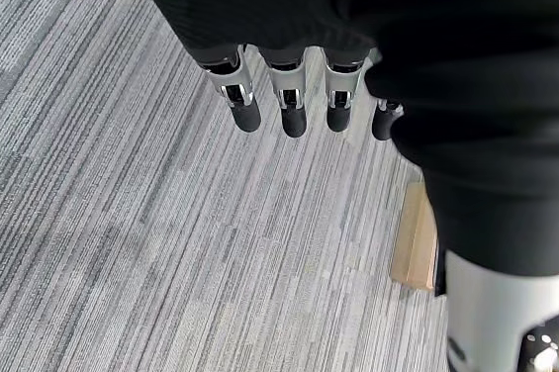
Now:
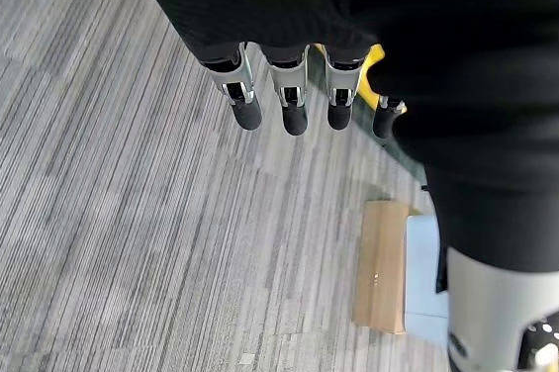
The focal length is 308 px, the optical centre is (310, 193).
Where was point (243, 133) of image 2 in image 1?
hidden
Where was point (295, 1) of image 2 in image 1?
on the gripper
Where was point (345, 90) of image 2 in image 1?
on the gripper
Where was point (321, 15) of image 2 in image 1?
on the gripper
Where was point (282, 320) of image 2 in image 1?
[346, 258]
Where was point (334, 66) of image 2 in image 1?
on the gripper
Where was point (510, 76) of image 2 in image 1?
on the gripper
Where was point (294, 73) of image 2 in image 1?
on the gripper
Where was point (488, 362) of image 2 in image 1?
on the gripper
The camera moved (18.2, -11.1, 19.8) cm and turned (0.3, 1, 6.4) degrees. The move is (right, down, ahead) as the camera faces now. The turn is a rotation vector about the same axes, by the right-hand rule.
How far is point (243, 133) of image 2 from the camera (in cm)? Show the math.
In image 1: hidden, so can't triangulate
Estimated depth: about 65.1 cm
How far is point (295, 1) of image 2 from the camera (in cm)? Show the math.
In image 1: it moves with the camera, so can't triangulate
Estimated depth: about 7.0 cm
